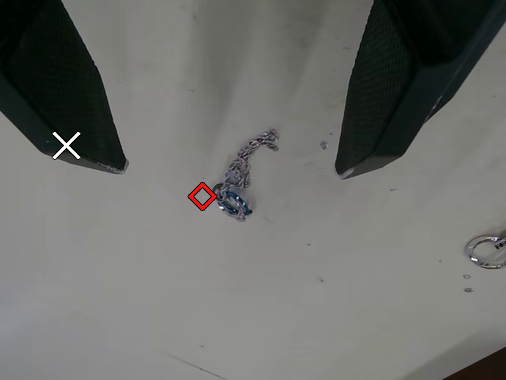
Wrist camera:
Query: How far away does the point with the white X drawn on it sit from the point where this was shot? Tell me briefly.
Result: 2.9 inches, roughly.
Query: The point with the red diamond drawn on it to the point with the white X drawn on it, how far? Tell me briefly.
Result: It comes to 4.3 inches.
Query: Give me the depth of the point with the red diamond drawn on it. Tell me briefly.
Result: I'd estimate 7.1 inches.
